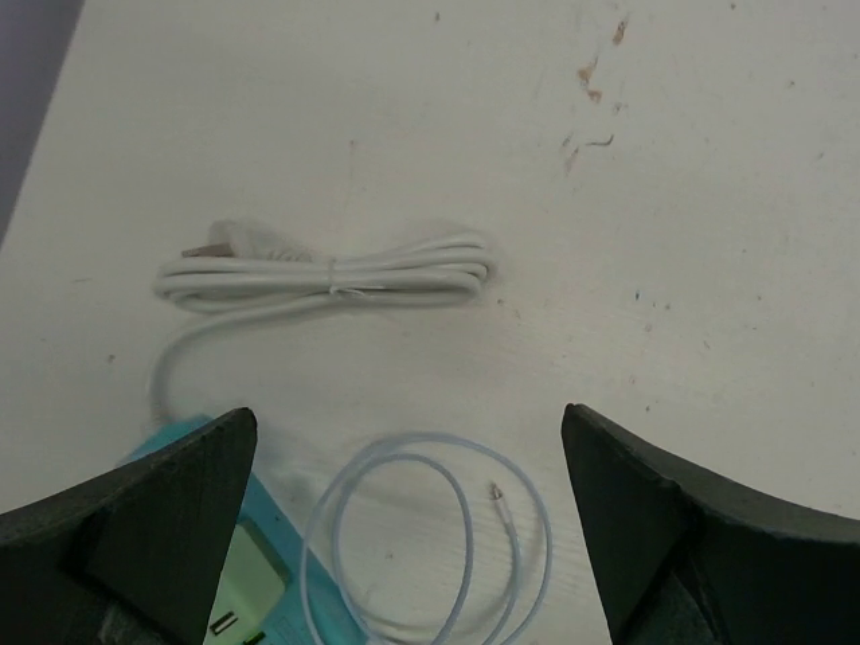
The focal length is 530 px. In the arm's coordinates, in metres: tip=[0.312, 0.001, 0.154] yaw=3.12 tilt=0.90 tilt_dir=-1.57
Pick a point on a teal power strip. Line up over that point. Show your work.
Teal power strip: pixel (258, 601)
Going straight down, the gripper lands at: (426, 386)
Error right in the image: about -0.068 m
Error up in the image: about -0.087 m
Image right, in the arm's axes = (cos(yaw), sin(yaw)) = (cos(3.12), sin(3.12)) = (-1.000, 0.022)
Image up, in the arm's axes = (-sin(yaw), cos(yaw)) = (-0.022, -1.000)
Move = error right * image right + error up * image up = -0.068 * (-1.000, 0.022) + (-0.087) * (-0.022, -1.000) = (0.070, 0.086) m
New position = tip + move = (0.312, 0.001) + (0.070, 0.086) = (0.382, 0.087) m
Distance to move = sqrt(0.070^2 + 0.086^2) = 0.111 m
Lined up before the move (within 0.02 m)? 0.111 >= 0.02, so no
